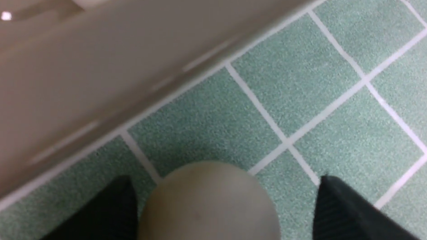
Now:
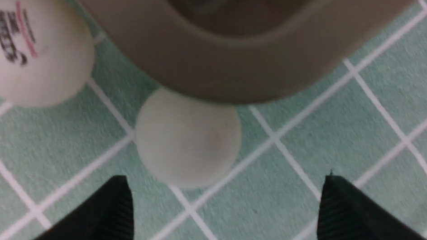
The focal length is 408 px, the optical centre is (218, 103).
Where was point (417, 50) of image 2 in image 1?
[275, 196]
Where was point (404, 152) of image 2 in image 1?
out of view
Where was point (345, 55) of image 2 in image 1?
moved
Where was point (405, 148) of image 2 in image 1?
out of view
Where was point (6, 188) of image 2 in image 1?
out of view
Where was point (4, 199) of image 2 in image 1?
out of view
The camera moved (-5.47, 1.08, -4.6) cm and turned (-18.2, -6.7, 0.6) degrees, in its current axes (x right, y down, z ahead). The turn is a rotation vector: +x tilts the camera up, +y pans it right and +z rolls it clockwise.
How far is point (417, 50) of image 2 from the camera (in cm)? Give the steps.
Same point in image 1: (275, 196)
Lens distortion: small
Without the rotation = (275, 196) rotated by (18.2, 6.7, -0.6) degrees = (324, 64)
Disparity in x = 324 - 417 = -93 px
Pixels from centre = 324 - 218 = 106 px
Depth = (focal length · move right - pixels from centre · move ahead) / disparity = (408 · (-5.47) - 106 · (-4.6)) / (-93) = (-2231.76 - (-487.6)) / (-93) = -1744.16 / (-93) = 18.8 cm
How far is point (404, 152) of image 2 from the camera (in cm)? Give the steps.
Same point in image 1: out of view, so can't triangulate
Depth by eye ≈ 18.7 cm
